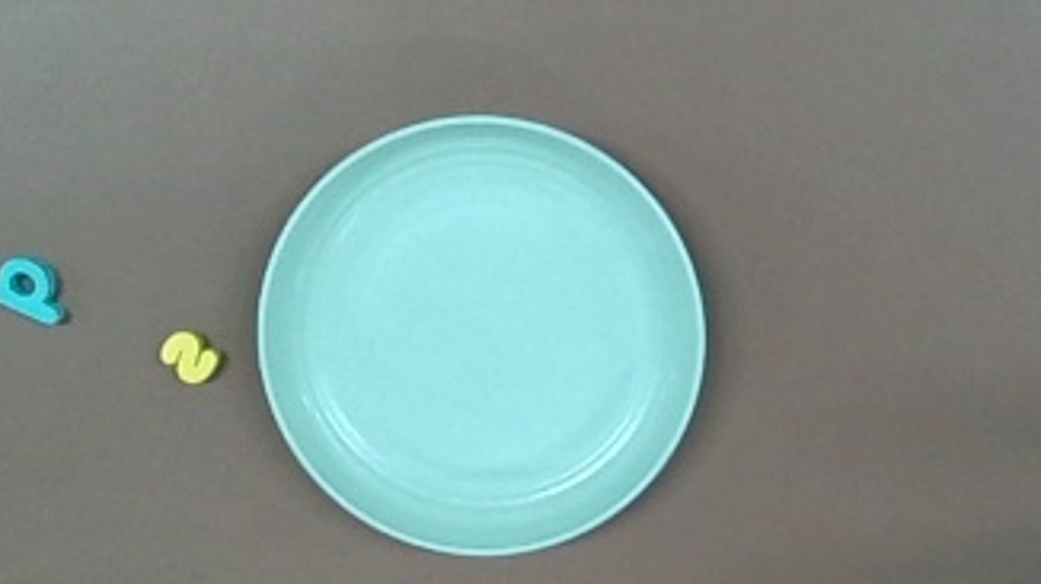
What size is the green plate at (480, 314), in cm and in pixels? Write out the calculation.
Physical size ≈ 19.8 cm
Edge pixels: (260, 335), (704, 335)
Size in pixels = 704 - 260 = 444 px
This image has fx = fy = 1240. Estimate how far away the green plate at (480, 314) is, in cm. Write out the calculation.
Distance = focal length * physical size / size in pixels = 1240 * 19.8 / 444 = 55.3 cm
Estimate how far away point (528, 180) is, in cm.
54.8
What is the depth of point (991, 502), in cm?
59.1
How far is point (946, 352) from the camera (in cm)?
57.6
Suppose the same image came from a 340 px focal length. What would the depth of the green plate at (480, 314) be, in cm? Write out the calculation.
Distance = focal length * physical size / size in pixels = 340 * 19.8 / 444 = 15.2 cm
